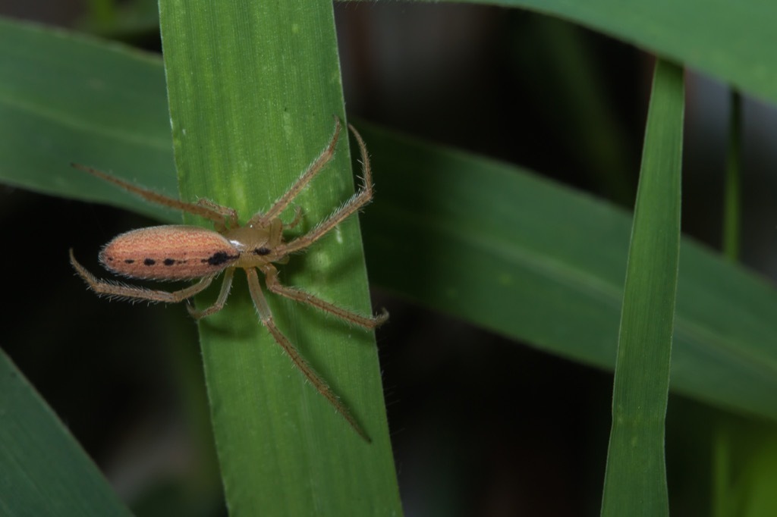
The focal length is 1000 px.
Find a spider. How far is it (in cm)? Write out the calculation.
Position in the image: (231, 256)
Opposite edges: (70, 252), (387, 312)
Size in the image = √((387 − 70)² + (312 − 252)²) = 323 px
True size ≈ 1.8 cm
Distance = focal length × true size ÷ size in the image = 1000 × 1.8 ÷ 323 = 5.6 cm
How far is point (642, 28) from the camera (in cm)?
4.7
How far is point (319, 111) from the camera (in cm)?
5.0
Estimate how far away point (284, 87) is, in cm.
4.9
